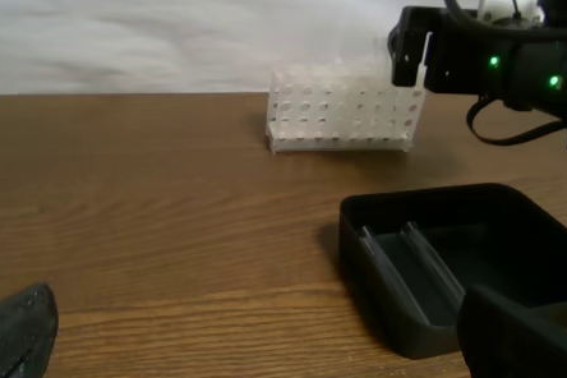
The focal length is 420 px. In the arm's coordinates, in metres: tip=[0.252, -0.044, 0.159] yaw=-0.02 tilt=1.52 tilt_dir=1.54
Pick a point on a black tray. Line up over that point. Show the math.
Black tray: at (508, 250)
Where the gripper would land: below the picture
Offset right in the picture ≈ 0.231 m
Offset up in the picture ≈ 0.230 m
Picture right, in the arm's axes = (cos(yaw), sin(yaw)) = (cos(-0.02), sin(-0.02)) = (1.000, -0.020)
Picture up, in the arm's axes = (-sin(yaw), cos(yaw)) = (0.020, 1.000)
Move = offset right × picture right + offset up × picture up = 0.231 × (1.000, -0.020) + 0.230 × (0.020, 1.000) = (0.236, 0.225) m
Target = tip + move = (0.252, -0.044) + (0.236, 0.225) = (0.488, 0.181) m
Distance to move = √(0.236² + 0.225²) = 0.326 m
Lined up already (within 0.02 m)? 0.326 ≥ 0.02, so no
